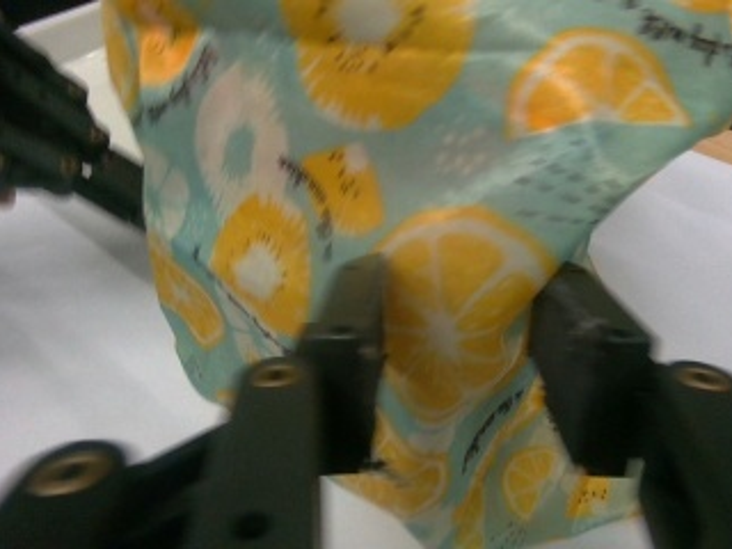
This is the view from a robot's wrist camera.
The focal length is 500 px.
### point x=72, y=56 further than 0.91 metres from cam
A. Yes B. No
B.

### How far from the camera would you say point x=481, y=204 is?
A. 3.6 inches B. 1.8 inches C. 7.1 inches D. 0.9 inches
A.

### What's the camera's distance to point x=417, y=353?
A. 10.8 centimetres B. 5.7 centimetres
A.

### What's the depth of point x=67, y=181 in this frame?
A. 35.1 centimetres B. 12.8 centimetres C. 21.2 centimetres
C.

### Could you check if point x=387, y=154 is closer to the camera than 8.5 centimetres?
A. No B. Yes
A.

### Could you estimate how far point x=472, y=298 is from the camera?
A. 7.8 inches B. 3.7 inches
B.

